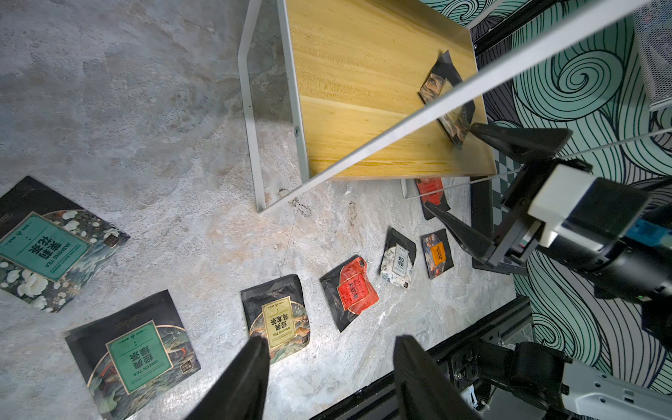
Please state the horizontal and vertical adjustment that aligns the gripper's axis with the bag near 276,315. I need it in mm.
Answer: 70 left / 156 down
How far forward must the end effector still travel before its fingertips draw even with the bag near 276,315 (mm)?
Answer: 151
